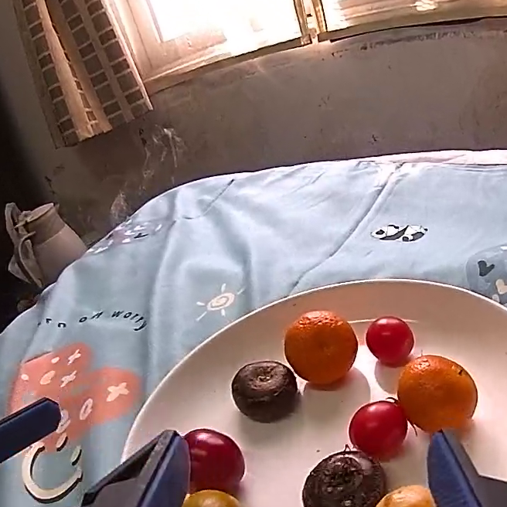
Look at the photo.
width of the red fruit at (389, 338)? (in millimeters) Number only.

30

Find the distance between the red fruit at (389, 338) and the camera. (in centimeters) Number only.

29.6

